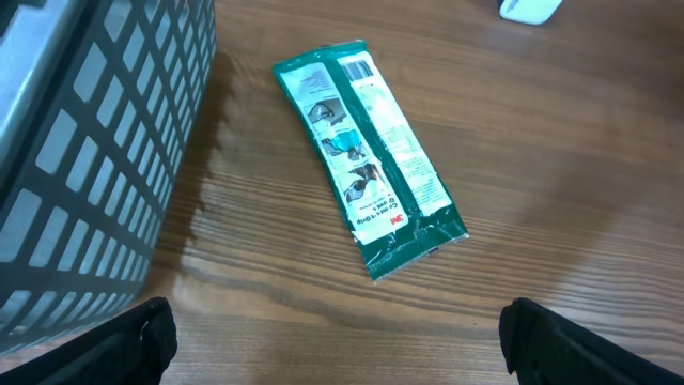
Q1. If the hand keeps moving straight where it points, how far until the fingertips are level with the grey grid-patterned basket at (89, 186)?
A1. 103 millimetres.

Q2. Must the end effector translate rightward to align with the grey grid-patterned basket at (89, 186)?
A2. No.

